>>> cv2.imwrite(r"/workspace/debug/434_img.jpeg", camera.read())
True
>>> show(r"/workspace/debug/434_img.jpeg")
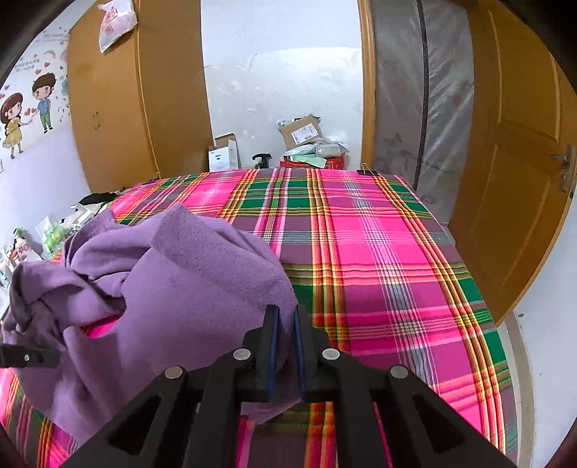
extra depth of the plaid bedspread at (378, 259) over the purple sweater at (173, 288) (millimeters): 122
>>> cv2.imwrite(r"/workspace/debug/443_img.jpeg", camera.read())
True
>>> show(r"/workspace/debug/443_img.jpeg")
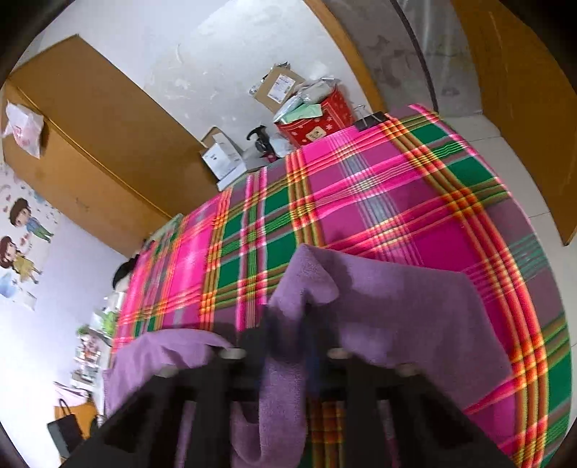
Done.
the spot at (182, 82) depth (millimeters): 816
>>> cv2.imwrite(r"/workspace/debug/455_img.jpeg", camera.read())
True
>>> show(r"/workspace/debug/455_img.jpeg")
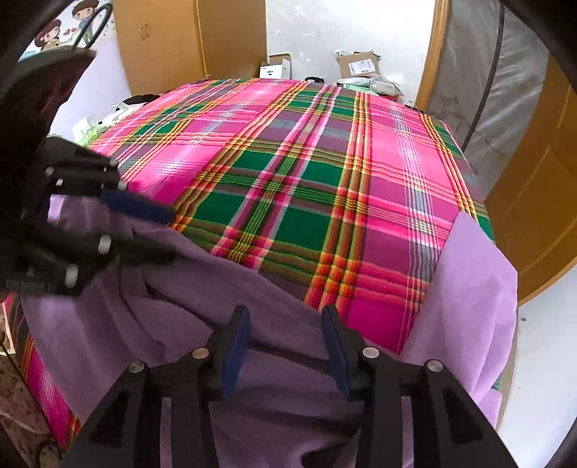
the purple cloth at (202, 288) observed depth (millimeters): 128
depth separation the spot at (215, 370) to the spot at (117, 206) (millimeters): 41
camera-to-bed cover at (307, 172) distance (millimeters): 209
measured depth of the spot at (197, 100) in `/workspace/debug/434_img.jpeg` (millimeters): 1023
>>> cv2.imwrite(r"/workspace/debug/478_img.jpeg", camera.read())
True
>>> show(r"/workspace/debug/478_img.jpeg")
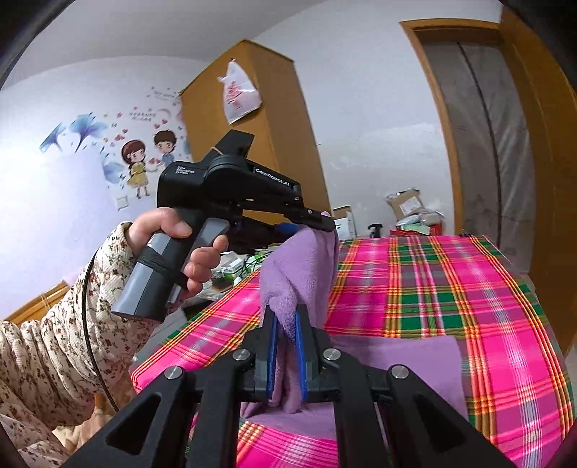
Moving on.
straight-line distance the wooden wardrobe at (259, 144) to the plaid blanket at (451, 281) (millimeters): 1177
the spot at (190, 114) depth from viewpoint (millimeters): 1403
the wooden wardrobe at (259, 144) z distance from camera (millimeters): 1182
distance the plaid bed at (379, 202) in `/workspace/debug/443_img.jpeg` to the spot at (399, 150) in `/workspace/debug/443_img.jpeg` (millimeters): 80
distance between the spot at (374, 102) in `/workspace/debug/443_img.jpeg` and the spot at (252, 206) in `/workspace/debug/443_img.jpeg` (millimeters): 995
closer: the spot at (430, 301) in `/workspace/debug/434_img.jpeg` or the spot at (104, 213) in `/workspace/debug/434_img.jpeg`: spot at (430, 301) in `/workspace/debug/434_img.jpeg`
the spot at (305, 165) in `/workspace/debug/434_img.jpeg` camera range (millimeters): 1015
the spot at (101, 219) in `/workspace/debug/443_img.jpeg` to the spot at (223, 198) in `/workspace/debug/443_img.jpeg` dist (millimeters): 1130
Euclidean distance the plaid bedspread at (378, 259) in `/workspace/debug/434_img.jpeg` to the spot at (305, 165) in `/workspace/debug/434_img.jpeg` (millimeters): 889
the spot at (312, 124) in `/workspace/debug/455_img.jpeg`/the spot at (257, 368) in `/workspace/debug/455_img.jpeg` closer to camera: spot at (257, 368) in `/workspace/debug/455_img.jpeg`
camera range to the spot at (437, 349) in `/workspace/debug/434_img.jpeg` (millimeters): 144
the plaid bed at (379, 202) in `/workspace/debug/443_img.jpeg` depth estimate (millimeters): 185
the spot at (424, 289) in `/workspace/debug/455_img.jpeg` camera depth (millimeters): 141
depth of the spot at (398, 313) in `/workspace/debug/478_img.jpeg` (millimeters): 350
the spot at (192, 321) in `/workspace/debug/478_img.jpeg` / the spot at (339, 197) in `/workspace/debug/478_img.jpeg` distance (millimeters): 1445
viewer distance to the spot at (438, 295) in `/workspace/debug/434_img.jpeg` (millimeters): 189
